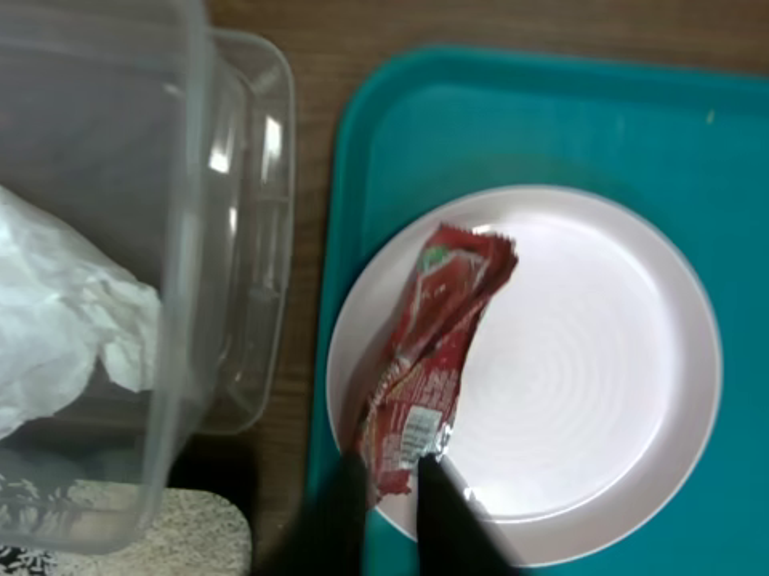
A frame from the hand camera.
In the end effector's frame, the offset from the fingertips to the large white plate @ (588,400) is 3.9 inches to the right, 3.8 inches down and 5.6 inches forward.
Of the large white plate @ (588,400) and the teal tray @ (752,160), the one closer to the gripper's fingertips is the large white plate.
